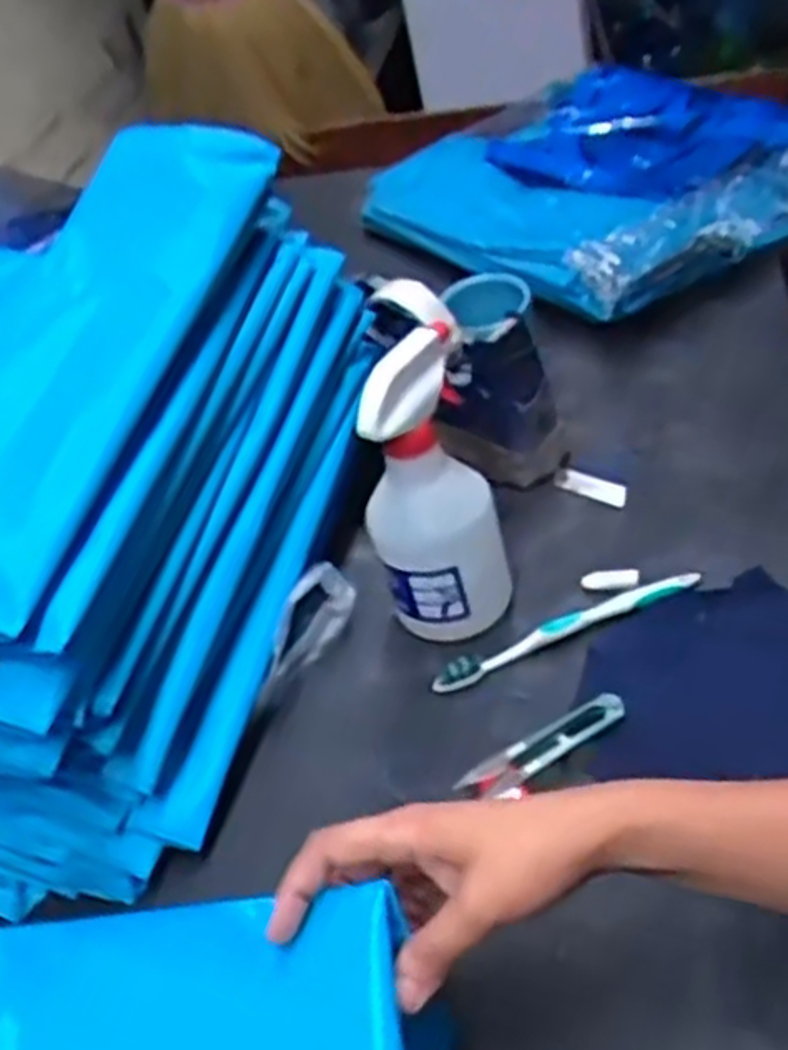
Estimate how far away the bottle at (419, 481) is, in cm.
62.0
